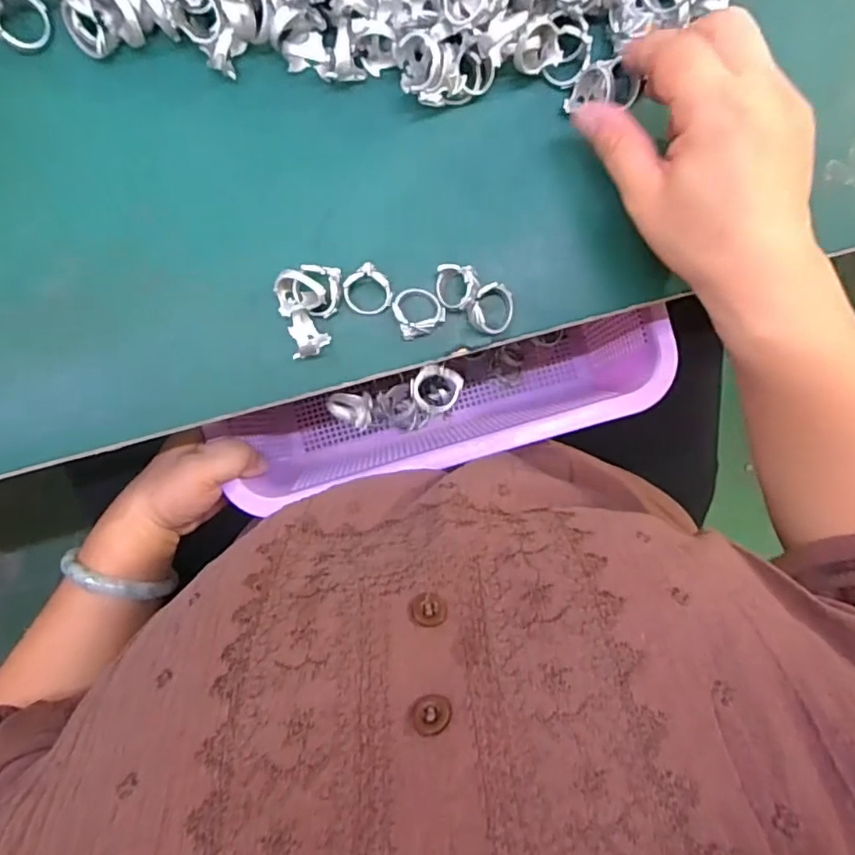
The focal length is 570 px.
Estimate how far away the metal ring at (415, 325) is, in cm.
29.1
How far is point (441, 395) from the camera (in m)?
0.296
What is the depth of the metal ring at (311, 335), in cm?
28.5
